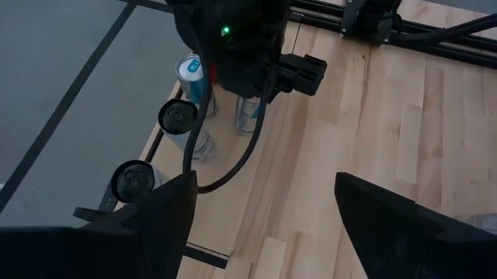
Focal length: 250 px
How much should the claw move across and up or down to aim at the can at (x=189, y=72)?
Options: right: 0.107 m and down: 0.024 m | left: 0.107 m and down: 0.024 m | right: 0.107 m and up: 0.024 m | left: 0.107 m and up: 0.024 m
left: 0.107 m and up: 0.024 m
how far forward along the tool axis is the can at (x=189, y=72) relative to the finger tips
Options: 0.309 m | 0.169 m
0.309 m
